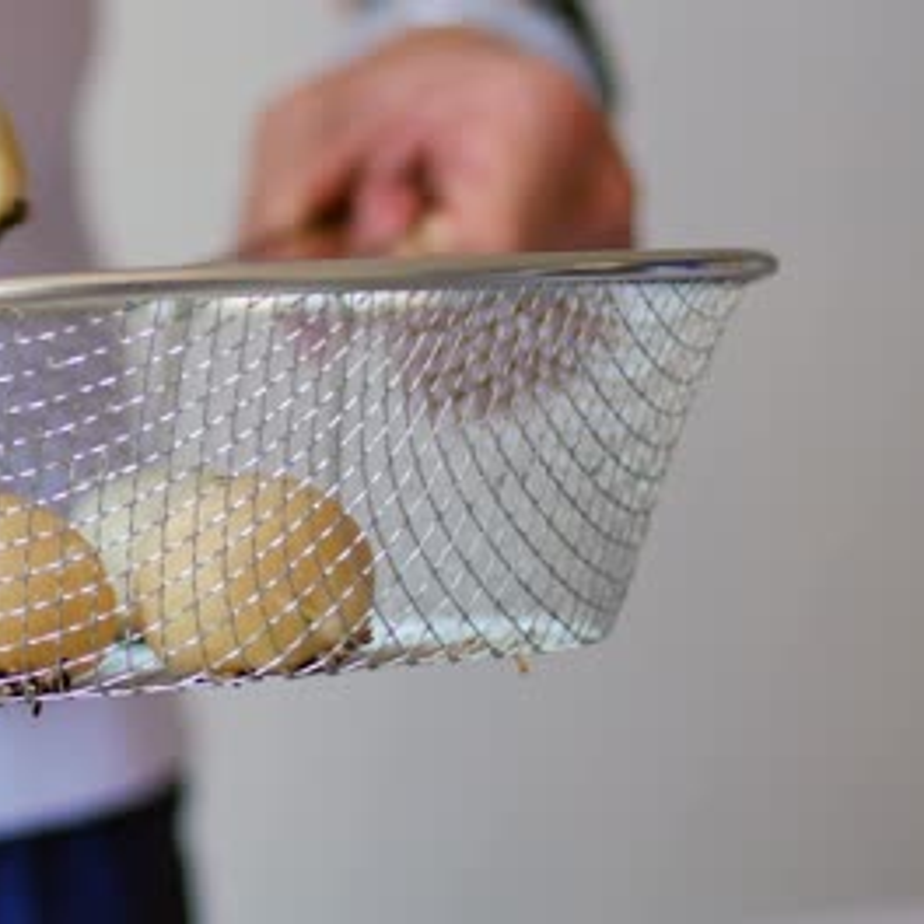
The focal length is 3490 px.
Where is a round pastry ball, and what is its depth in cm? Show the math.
Pixel: (253, 579)
Endpoints: (138, 603), (372, 554)
Apparent size = √((372 − 138)² + (603 − 554)²) = 239 px
Physical size ≈ 3.9 cm
Depth = focal length × physical size ÷ apparent size = 3490 × 3.9 ÷ 239 = 56.9 cm
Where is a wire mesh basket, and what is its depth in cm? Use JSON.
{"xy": [113, 474], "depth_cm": 58.3}
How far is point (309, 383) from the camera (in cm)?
58.5
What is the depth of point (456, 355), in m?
0.58
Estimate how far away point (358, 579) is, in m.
0.58
